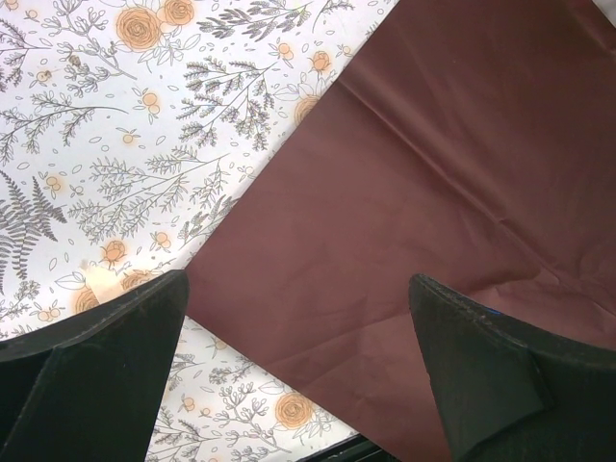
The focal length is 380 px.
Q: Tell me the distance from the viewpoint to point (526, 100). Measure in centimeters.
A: roughly 41.8 cm
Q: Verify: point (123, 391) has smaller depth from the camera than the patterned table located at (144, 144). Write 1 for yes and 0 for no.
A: 1
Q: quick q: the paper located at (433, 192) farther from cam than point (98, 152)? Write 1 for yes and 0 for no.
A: 1
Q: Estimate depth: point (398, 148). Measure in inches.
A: roughly 15.5 in
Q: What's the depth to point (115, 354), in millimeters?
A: roughly 93 mm
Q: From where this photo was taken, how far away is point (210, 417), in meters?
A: roughly 0.380 m
